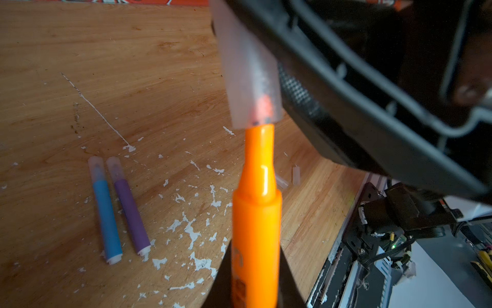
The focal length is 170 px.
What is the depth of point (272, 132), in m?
0.04
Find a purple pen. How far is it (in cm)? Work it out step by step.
Location: (135, 225)
Endpoints: (112, 156), (145, 254)
Size in pixels = sqrt((145 - 112)^2 + (254 - 156)^2) = 103 px
Actual size ≈ 13.4 cm
Depth = focal length * actual size / size in pixels = 170 * 13.4 / 103 = 22.1 cm
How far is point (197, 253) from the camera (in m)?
0.24
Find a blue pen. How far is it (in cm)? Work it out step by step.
Location: (113, 251)
Endpoints: (95, 156), (115, 262)
Size in pixels = sqrt((115 - 95)^2 + (262 - 156)^2) = 108 px
Actual size ≈ 13.3 cm
Depth = focal length * actual size / size in pixels = 170 * 13.3 / 108 = 20.9 cm
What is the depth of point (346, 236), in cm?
34.7
